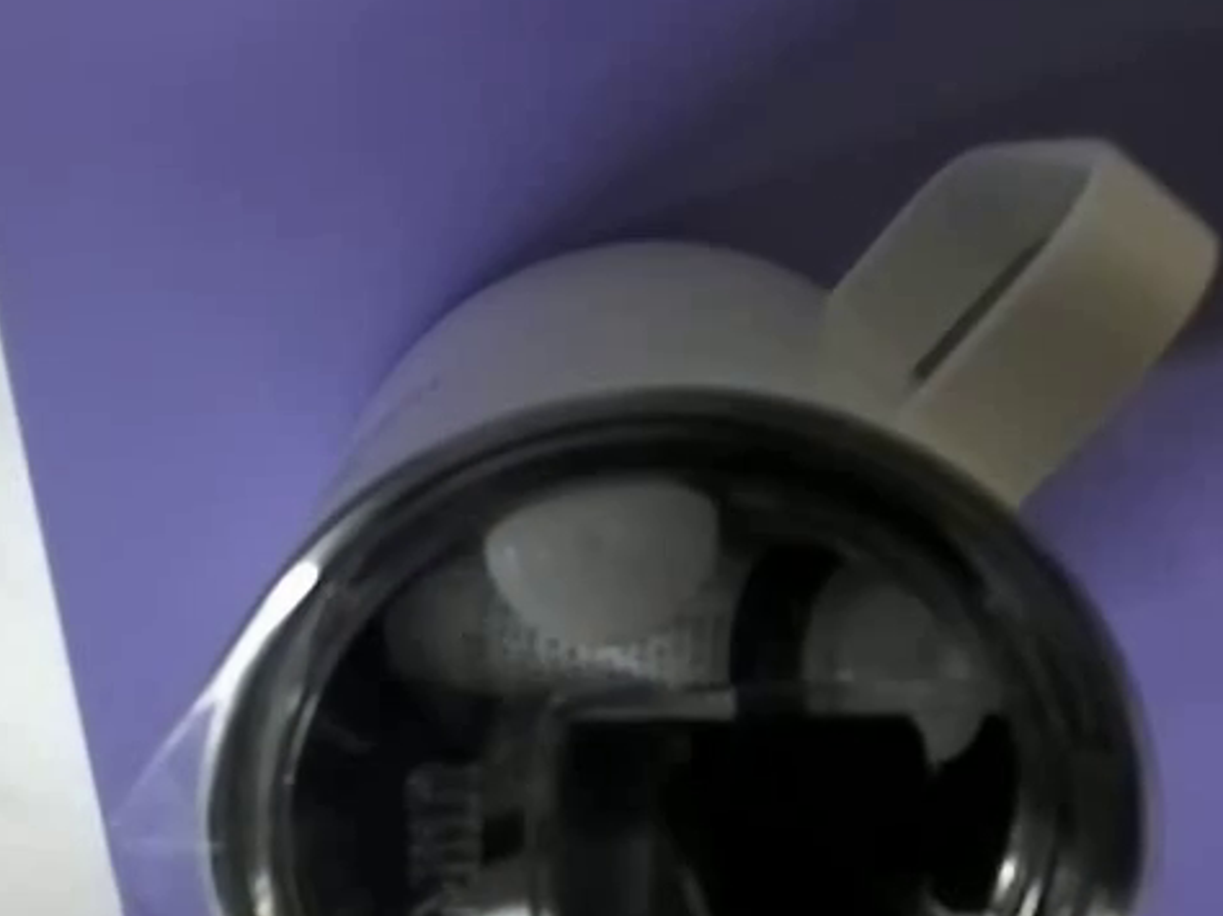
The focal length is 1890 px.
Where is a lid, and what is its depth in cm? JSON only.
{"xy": [703, 548], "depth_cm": 16.6}
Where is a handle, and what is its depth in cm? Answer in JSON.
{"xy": [1012, 303], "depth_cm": 16.7}
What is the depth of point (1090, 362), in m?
0.168
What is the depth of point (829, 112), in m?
0.239
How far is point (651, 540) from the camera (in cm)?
16.6
